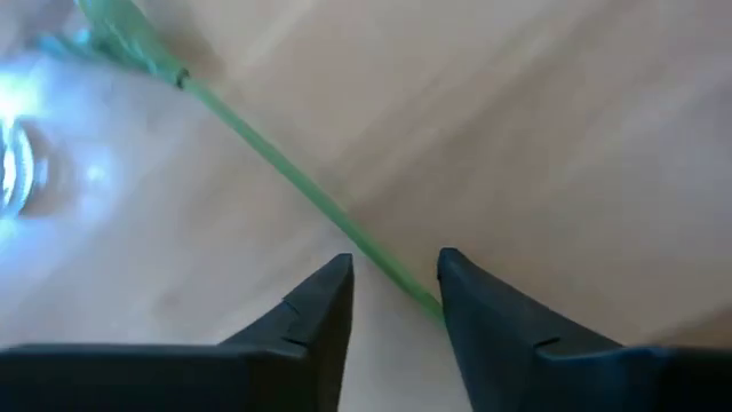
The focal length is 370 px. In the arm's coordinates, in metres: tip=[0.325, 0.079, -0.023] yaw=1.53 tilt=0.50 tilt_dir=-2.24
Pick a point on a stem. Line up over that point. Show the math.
Stem: pixel (399, 277)
Where the gripper would land: (402, 274)
Gap right in the picture ≈ 0.004 m
Gap up in the picture ≈ 0.003 m
Picture right, in the arm's axes = (cos(yaw), sin(yaw)) = (cos(1.53), sin(1.53)) = (0.041, 0.999)
Picture up, in the arm's axes = (-sin(yaw), cos(yaw)) = (-0.999, 0.041)
Move = gap right × picture right + gap up × picture up = 0.004 × (0.041, 0.999) + 0.003 × (-0.999, 0.041) = (-0.003, 0.004) m
Goal = tip + move = (0.325, 0.079) + (-0.003, 0.004) = (0.322, 0.083) m
Distance to move = √((-0.003)² + 0.004²) = 0.005 m
Already lined up (within 0.02 m)? 0.005 < 0.02, so yes
